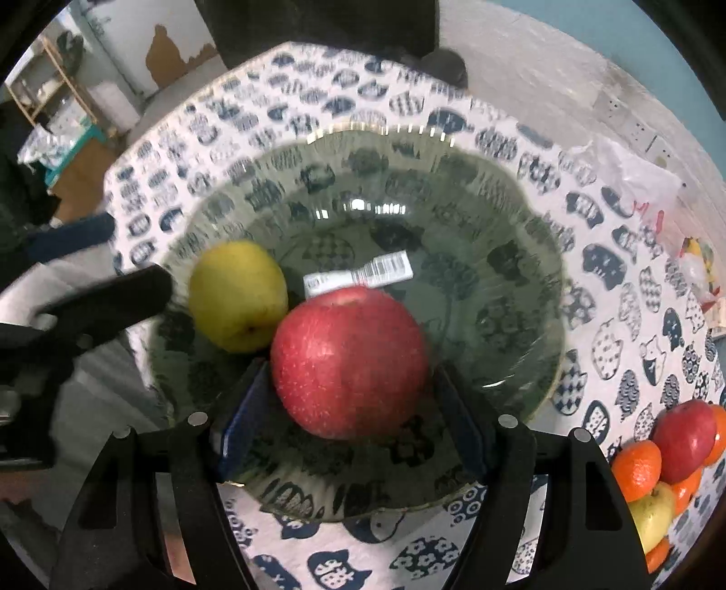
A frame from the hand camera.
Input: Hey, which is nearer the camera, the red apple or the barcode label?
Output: red apple
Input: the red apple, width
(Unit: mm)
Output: 63
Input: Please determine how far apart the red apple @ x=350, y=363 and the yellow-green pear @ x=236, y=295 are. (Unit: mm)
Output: 78
